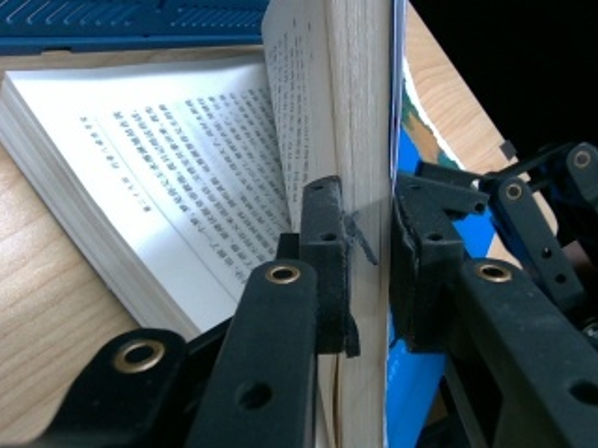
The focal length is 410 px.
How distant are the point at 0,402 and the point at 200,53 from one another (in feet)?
0.589

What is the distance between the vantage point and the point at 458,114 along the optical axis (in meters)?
0.427

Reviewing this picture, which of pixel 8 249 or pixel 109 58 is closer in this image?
pixel 8 249

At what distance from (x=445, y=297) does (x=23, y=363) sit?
0.119 meters

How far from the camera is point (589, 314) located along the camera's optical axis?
13.0 cm

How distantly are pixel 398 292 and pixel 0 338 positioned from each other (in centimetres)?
11.3

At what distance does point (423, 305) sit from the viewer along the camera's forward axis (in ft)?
0.263

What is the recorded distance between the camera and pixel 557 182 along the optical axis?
0.142m

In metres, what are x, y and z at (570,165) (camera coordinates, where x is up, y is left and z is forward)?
(0.021, -0.096, 0.135)

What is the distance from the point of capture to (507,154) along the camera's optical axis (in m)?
0.471

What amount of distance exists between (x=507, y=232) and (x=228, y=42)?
0.180 meters

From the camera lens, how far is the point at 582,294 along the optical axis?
0.130 meters

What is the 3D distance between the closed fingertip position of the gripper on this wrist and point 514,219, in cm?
6.5

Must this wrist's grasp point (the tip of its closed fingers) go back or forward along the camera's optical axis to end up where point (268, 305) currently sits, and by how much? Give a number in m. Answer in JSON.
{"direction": "back", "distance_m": 0.040}

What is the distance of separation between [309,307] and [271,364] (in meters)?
0.014

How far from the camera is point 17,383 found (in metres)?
0.120

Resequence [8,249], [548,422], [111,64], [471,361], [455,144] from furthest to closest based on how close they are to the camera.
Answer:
[455,144] → [111,64] → [8,249] → [471,361] → [548,422]

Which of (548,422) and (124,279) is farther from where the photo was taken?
(124,279)

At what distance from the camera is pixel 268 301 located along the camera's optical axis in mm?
68

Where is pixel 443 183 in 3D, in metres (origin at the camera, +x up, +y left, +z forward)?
(0.013, -0.049, 0.132)

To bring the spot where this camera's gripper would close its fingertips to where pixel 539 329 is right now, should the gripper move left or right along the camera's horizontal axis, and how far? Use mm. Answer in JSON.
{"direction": "right", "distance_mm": 20}

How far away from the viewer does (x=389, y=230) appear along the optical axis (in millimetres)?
97

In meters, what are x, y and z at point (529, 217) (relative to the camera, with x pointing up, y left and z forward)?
(0.002, -0.079, 0.132)

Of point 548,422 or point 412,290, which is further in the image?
point 412,290

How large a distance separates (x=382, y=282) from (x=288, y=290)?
3.4 centimetres

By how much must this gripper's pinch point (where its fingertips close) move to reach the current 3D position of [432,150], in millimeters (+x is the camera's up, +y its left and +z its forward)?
(44, -74, 154)

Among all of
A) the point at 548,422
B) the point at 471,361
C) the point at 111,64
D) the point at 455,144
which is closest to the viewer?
the point at 548,422
